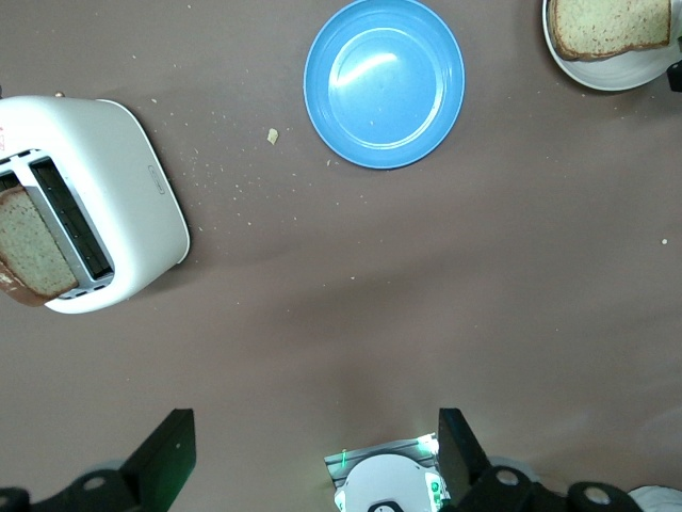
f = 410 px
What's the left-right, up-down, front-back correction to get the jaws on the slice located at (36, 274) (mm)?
Left by 281 mm, up by 29 mm, forward by 225 mm.
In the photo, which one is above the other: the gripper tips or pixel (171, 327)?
Pixel (171, 327).
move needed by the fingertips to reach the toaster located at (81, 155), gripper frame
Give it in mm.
Left by 249 mm, up by 144 mm, forward by 251 mm.
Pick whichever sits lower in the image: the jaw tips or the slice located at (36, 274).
The jaw tips.
